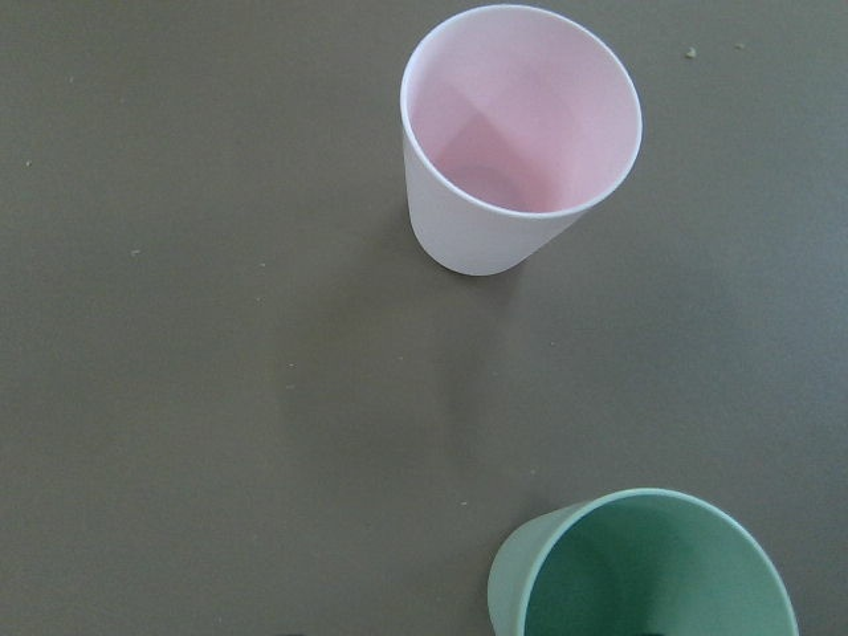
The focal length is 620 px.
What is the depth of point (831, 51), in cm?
31.7
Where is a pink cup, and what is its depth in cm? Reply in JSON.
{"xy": [522, 115], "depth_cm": 24.3}
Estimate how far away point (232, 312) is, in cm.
24.6
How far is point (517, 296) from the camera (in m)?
0.262
